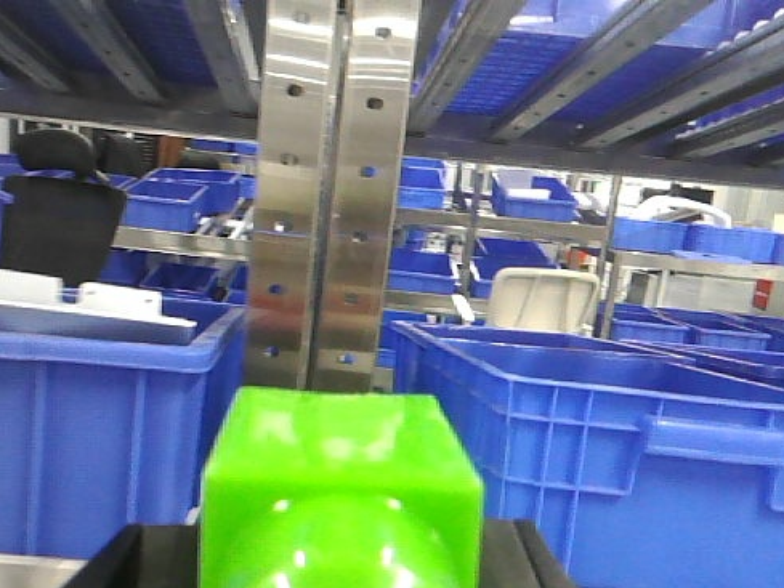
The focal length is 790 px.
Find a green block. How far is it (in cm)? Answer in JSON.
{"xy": [342, 513], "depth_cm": 8.3}
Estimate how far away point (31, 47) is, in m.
1.011
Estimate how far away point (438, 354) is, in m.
0.769
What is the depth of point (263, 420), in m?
0.100
